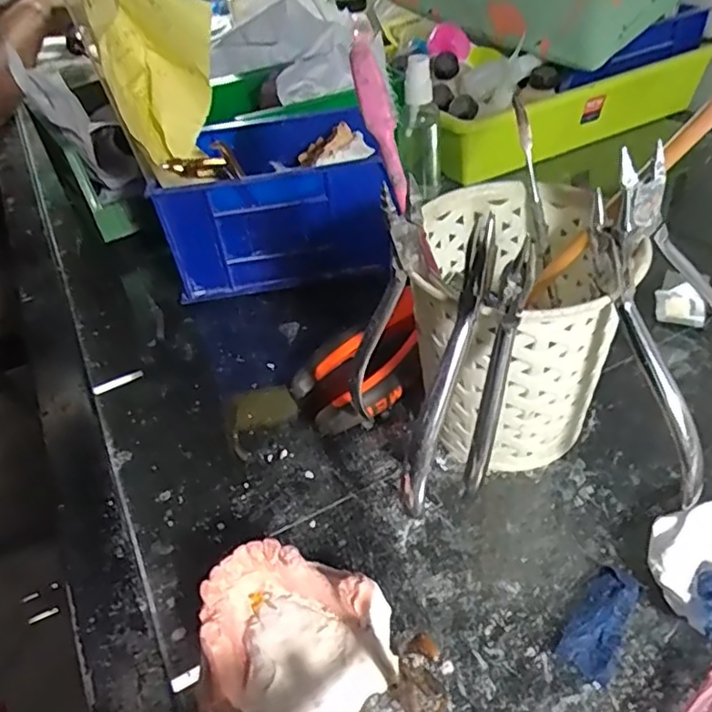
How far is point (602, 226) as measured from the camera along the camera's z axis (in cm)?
22.4

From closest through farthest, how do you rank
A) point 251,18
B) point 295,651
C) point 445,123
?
point 295,651, point 445,123, point 251,18

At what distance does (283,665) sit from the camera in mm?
232

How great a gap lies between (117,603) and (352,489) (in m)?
0.120

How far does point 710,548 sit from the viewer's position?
0.256 m

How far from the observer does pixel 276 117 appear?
462mm

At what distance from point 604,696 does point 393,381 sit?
6.88 inches

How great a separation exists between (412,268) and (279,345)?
16.9cm

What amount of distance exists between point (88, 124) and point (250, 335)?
0.245 m

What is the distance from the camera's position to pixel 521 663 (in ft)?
0.796

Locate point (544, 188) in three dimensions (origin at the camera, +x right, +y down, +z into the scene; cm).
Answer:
(9.1, -8.1, 29.6)

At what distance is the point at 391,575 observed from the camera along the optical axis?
0.275 m

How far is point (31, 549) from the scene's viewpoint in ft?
3.945

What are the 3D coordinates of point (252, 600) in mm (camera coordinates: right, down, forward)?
(-43, 102, 257)

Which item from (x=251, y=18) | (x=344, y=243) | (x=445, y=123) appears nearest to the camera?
(x=344, y=243)

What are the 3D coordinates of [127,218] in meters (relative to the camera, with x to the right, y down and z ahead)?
(-0.185, -0.111, 0.499)

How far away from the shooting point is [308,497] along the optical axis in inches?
12.18

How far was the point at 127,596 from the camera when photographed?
0.282 meters

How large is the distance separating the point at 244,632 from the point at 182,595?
1.82 inches

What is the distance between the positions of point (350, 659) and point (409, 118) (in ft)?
1.280

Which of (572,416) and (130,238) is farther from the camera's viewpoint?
(130,238)

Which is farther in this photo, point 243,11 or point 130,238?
point 243,11

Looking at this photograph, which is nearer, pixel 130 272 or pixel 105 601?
pixel 105 601
